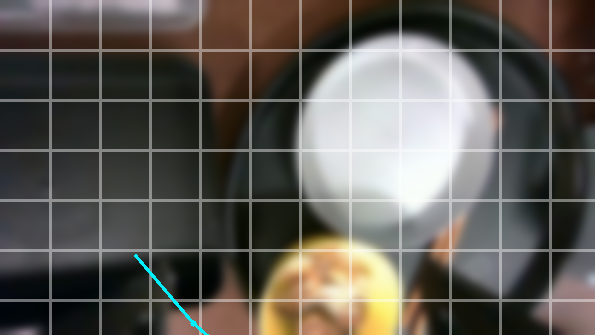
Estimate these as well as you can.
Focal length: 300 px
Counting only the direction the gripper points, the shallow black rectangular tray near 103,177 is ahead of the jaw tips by 5 in.
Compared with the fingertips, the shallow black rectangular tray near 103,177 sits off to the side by 6 in to the left.
